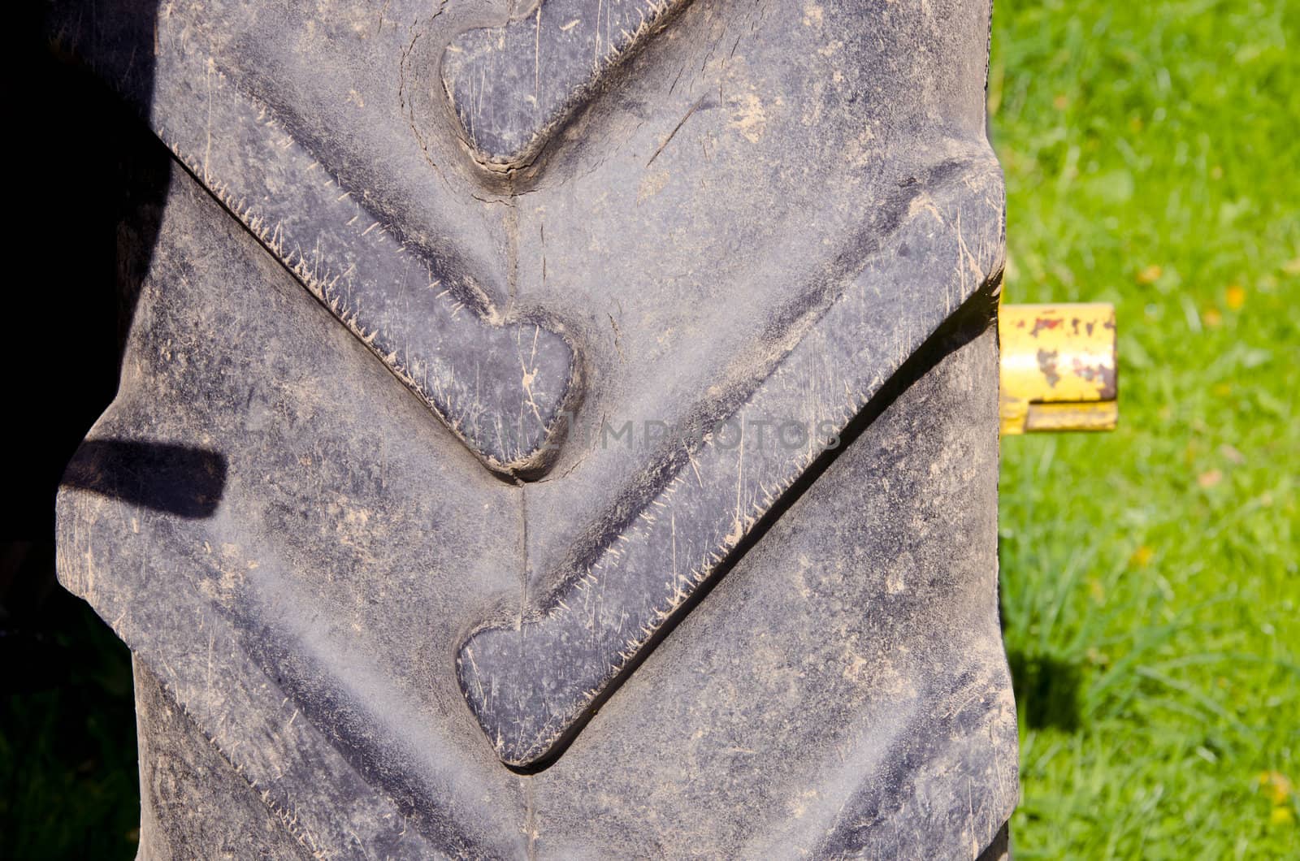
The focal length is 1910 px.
Input: How broad is the rusty yellow metal part (inches)? Format: JSON
Output: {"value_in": 2.8}
Input: For this image, determine the depth of the rusty yellow metal part. I need it in inches. Format: JSON
Output: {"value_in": 41.8}
